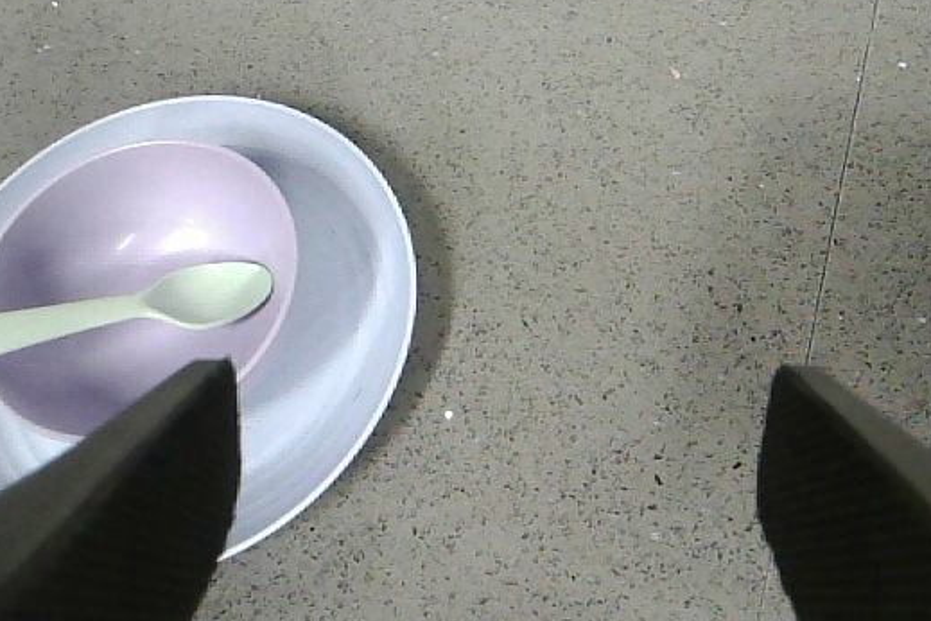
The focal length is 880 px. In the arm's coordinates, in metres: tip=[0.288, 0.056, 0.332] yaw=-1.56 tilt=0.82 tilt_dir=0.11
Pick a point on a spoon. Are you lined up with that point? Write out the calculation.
Spoon: pixel (208, 295)
Going straight down, the gripper lands at: (559, 564)
Offset right in the picture ~ -0.158 m
Offset up in the picture ~ 0.113 m
Picture right, in the arm's axes = (cos(yaw), sin(yaw)) = (cos(-1.56), sin(-1.56)) = (0.011, -1.000)
Picture up, in the arm's axes = (-sin(yaw), cos(yaw)) = (1.000, 0.011)
Move = offset right * picture right + offset up * picture up = -0.158 * (0.011, -1.000) + 0.113 * (1.000, 0.011) = (0.111, 0.159) m
Target = tip + move = (0.288, 0.056) + (0.111, 0.159) = (0.399, 0.215) m
Length of the move = sqrt(0.111**2 + 0.159**2) = 0.194 m
Lined up (within 0.02 m)? 0.194 >= 0.02, so no
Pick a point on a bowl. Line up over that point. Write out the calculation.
Bowl: pixel (144, 210)
Going straight down, the gripper lands at: (559, 564)
Offset right in the picture ~ -0.196 m
Offset up in the picture ~ 0.157 m
Picture right, in the arm's axes = (cos(yaw), sin(yaw)) = (cos(-1.56), sin(-1.56)) = (0.011, -1.000)
Picture up, in the arm's axes = (-sin(yaw), cos(yaw)) = (1.000, 0.011)
Move = offset right * picture right + offset up * picture up = -0.196 * (0.011, -1.000) + 0.157 * (1.000, 0.011) = (0.155, 0.198) m
Target = tip + move = (0.288, 0.056) + (0.155, 0.198) = (0.443, 0.254) m
Length of the move = sqrt(0.155**2 + 0.198**2) = 0.251 m
Lined up to begin with (within 0.02 m)? 0.251 >= 0.02, so no
